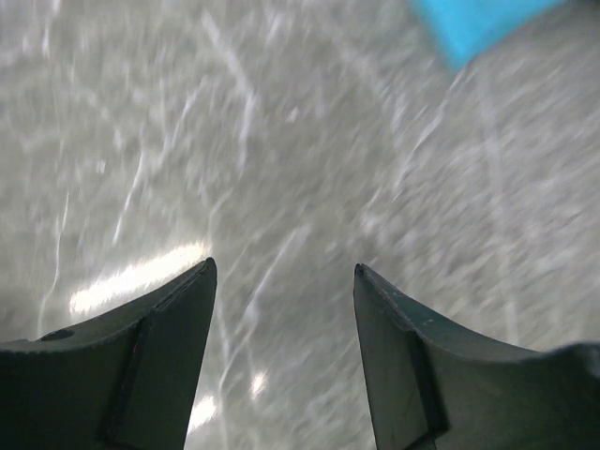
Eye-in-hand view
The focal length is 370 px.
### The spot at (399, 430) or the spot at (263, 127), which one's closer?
spot at (399, 430)

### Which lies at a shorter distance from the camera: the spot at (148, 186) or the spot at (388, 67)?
spot at (148, 186)

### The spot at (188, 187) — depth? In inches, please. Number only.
12.8

